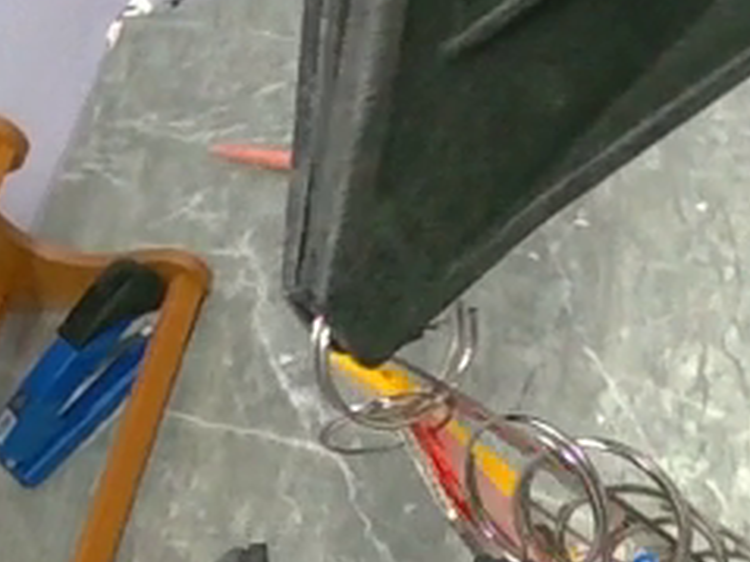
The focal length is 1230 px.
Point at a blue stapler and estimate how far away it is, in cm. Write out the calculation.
Pixel: (73, 390)
Edges: (14, 475), (154, 270)
Apparent size = sqrt((154 - 14)^2 + (475 - 270)^2) = 248 px
True size ≈ 15.1 cm
Distance = focal length * true size / apparent size = 1230 * 15.1 / 248 = 74.9 cm
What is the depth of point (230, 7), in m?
0.938
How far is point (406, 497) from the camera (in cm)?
64.4
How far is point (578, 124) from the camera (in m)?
0.150
